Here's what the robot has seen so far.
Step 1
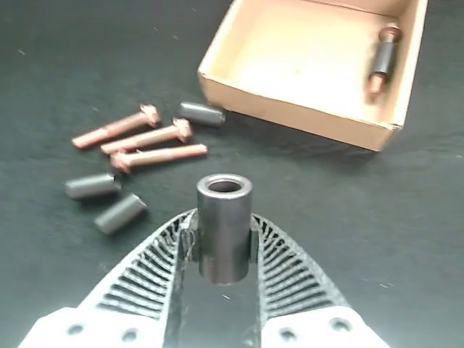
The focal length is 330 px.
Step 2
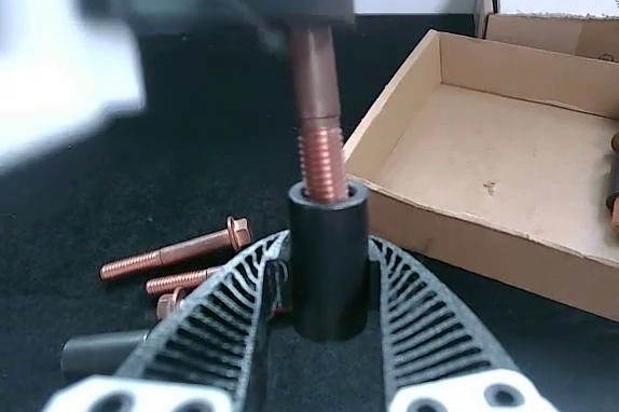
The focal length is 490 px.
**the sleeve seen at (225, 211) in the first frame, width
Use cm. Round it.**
2 cm

